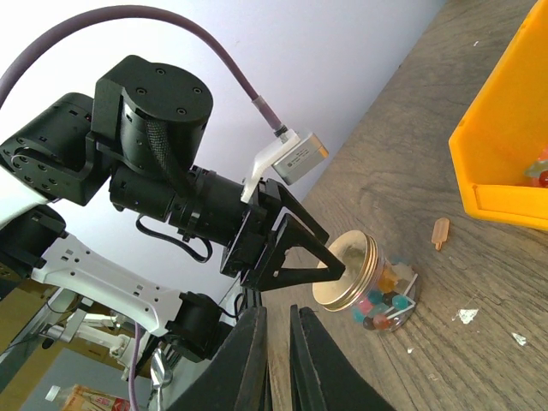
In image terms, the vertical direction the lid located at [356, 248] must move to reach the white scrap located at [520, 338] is down.
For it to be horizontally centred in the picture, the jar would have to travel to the left.
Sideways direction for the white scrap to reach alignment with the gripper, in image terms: left.
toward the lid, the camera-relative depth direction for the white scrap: farther
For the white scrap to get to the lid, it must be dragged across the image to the left.
